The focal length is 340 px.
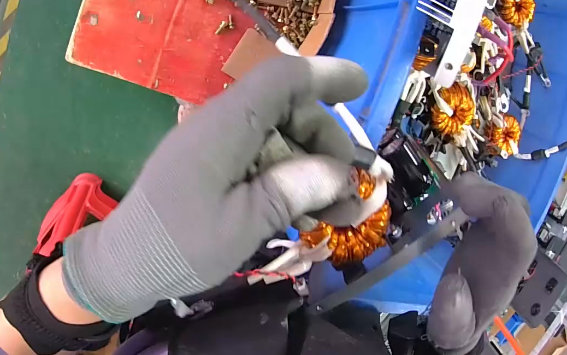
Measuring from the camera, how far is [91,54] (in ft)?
1.116

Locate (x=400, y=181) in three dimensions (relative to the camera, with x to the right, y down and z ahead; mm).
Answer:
(118, 5, 319)

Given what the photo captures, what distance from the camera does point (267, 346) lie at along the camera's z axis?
7.12 inches

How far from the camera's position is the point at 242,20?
378 millimetres

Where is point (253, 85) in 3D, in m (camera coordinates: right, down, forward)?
(-0.011, -0.035, 0.126)

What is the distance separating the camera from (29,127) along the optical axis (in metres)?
0.969

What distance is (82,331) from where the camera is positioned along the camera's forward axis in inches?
6.15

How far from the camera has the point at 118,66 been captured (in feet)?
1.173

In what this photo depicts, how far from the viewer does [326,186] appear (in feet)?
0.444

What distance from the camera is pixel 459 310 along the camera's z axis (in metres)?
0.174

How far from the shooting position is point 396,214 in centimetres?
30.2

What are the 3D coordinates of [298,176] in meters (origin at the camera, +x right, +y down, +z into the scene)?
(0.006, -0.001, 0.134)
